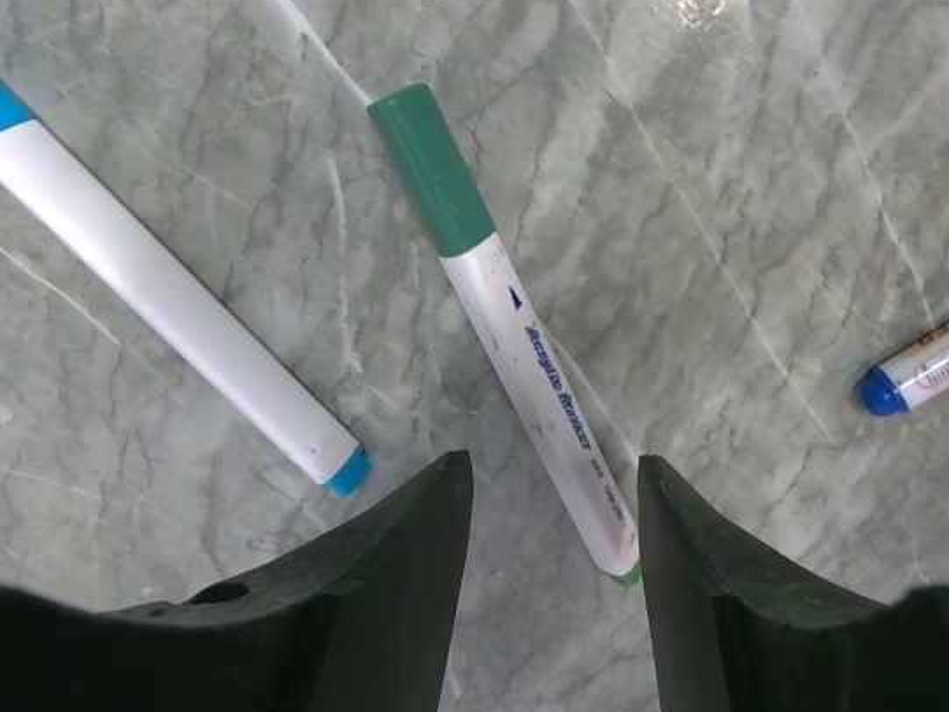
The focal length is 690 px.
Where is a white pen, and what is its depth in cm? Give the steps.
Pixel: (44, 176)
Endpoints: (144, 320), (190, 274)
Size in pixels = sqrt((190 - 144)^2 + (320 - 274)^2) = 65 px
Real size: about 1.2 cm
Depth = focal length * real size / size in pixels = 690 * 1.2 / 65 = 12.7 cm
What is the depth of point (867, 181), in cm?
14.0
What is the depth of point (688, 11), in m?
0.125
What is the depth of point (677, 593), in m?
0.089
